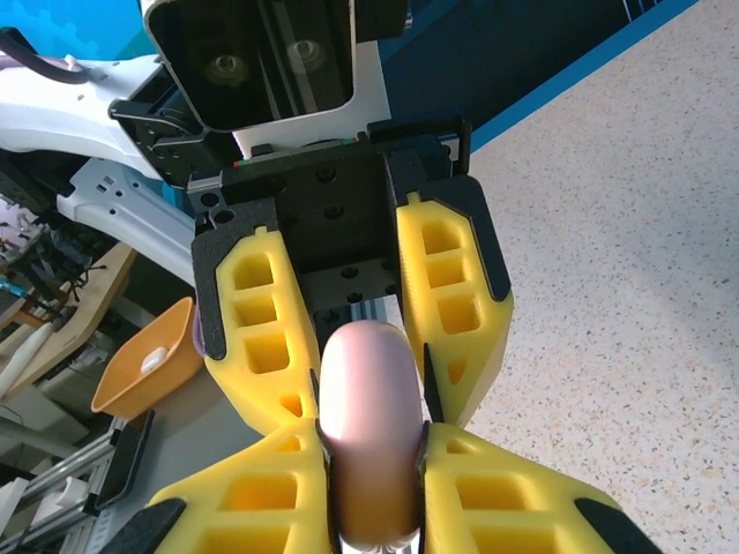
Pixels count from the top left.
[request] From where the camera sits, does point (373, 522) lie nearer than point (473, 313)? Yes or no?
[reply] Yes.
[request] Is the camera closer to point (88, 534) than to point (95, 425)? Yes or no?
[reply] Yes.
[request] Please report the distance between the lens and point (140, 115). [m]
[reply] 0.25
[request] How much is the distance from point (473, 313) to point (211, 67)? [m]
[reply] 0.09
[request] What is the distance between the camera and point (211, 67)? [m]
[reply] 0.10
[request] Estimate how far from the lens point (458, 410) is. [m]
[reply] 0.11
